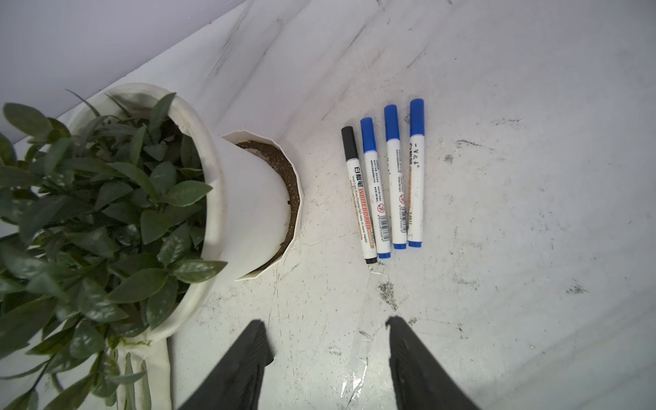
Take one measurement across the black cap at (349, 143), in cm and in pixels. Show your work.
Real span: about 3.3 cm
Opposite edges: (346, 126), (352, 158)
Span in the image = sqrt((352 - 346)^2 + (158 - 126)^2) = 33 px
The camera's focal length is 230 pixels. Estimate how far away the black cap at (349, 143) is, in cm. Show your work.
Distance from the camera = focal length * real span / span in the image = 230 * 3.3 / 33 = 23.0 cm
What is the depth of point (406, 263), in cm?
23.3
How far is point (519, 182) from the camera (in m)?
0.209
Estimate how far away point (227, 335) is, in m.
0.288
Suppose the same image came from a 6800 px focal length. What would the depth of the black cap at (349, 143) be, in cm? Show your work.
Distance from the camera = focal length * real span / span in the image = 6800 * 3.3 / 33 = 680.0 cm
